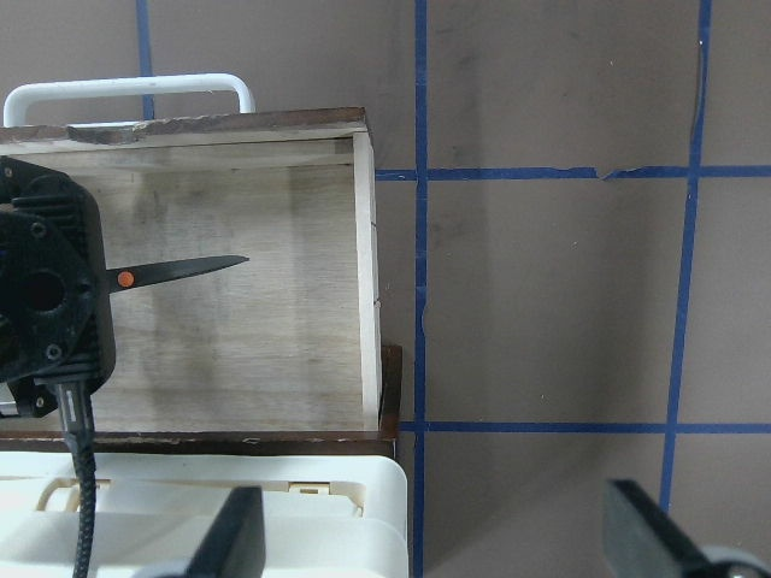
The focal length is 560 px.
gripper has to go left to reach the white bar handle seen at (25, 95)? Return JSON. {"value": true}
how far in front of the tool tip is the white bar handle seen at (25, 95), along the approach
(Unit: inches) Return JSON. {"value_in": 8.7}
